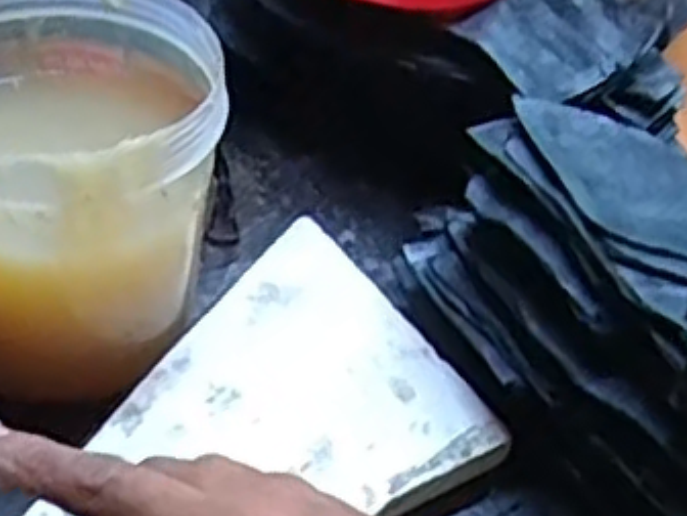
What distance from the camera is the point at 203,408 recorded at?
43.8 centimetres

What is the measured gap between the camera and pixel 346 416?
445 millimetres

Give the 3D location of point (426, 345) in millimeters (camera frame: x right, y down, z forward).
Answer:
(34, 36, 478)

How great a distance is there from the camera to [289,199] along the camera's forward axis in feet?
1.866

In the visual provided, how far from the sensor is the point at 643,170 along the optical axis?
0.445 meters

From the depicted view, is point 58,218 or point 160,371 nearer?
point 58,218

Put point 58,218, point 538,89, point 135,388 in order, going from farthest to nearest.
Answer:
point 538,89 → point 135,388 → point 58,218

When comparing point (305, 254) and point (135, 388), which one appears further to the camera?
point (305, 254)

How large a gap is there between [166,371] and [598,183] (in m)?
0.178

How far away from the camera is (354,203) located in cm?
57.9

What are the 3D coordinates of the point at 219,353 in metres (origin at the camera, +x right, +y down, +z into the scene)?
(-0.049, 0.038, 0.458)

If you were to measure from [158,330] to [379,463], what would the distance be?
10.1 centimetres

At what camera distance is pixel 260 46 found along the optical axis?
1.896ft

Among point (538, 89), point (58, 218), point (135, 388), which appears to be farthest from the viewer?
point (538, 89)

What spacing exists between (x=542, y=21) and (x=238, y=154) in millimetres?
166

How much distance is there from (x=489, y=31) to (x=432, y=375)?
0.157 metres

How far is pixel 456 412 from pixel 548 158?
10.4 cm

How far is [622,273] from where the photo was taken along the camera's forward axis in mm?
399

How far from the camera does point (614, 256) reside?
15.87 inches

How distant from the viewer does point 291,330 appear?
1.557 feet

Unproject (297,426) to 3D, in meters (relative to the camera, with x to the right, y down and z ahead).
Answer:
(-0.017, 0.063, 0.437)

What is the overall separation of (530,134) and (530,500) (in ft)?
0.461

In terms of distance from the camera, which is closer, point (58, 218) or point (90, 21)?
point (58, 218)
